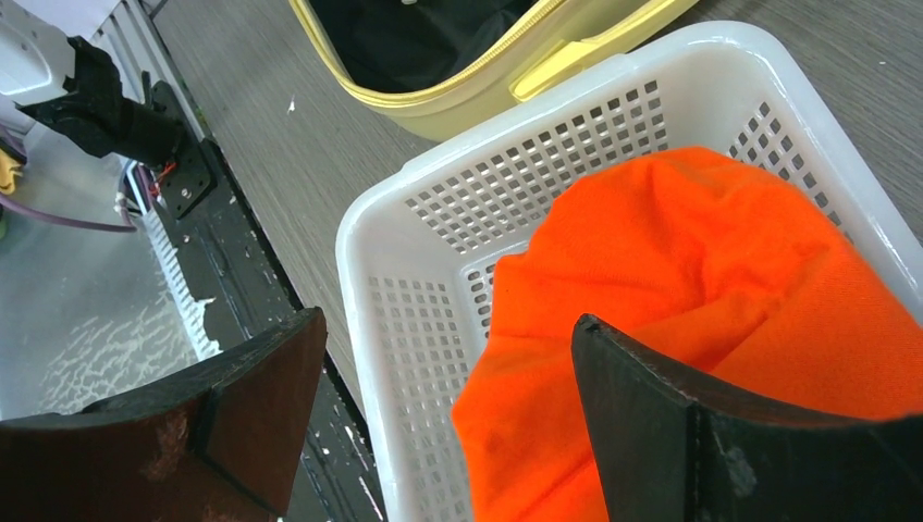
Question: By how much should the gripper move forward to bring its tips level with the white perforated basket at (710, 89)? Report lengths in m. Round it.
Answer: 0.15 metres.

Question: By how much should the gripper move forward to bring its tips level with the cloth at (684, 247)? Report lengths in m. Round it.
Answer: 0.06 metres.

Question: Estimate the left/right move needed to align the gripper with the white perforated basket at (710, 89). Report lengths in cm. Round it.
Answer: Right by 14 centimetres.

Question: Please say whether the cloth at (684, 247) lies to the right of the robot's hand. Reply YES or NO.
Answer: YES.

